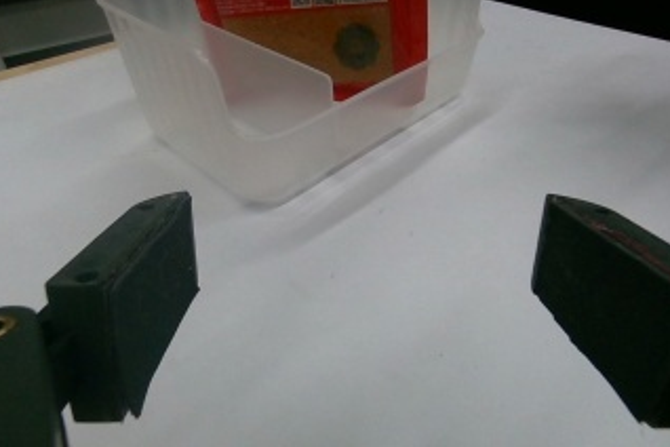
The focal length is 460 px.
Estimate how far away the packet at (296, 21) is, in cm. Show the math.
True span ≈ 14.5 cm
Endpoints: (207, 21), (426, 21)
Span in pixels = 426 - 207 = 219 px
Depth = focal length × true span / span in pixels = 460 × 14.5 / 219 = 30.5 cm
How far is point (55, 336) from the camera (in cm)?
6.4
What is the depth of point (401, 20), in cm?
28.8
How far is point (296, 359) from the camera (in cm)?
18.8
